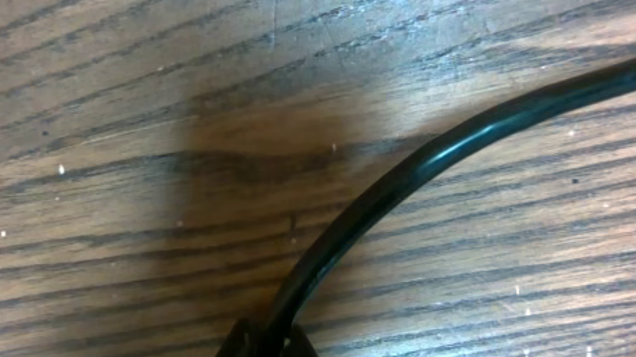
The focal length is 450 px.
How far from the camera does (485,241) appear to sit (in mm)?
95

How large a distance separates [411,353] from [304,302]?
1.03 inches

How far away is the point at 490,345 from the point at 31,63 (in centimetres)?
11.0

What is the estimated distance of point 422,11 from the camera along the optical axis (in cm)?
8.6

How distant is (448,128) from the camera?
9.1 centimetres

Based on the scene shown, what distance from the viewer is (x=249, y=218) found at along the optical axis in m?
0.091

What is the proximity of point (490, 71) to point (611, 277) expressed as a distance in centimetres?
5.0

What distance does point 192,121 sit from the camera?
87 mm

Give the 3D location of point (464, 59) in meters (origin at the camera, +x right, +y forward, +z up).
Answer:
(0.027, 0.088, 0.023)

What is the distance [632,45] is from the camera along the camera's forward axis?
0.295ft

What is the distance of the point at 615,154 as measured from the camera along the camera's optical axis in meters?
0.093

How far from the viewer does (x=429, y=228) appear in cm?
9.4

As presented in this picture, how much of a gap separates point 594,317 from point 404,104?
61mm

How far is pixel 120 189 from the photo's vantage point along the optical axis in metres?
0.089

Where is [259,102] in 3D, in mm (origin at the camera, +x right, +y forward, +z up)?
(-12, 87, 15)

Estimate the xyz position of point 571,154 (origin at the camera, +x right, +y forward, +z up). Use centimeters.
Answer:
(4.9, 9.3, 0.5)

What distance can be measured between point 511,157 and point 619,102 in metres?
0.022

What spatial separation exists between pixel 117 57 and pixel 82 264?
0.143ft
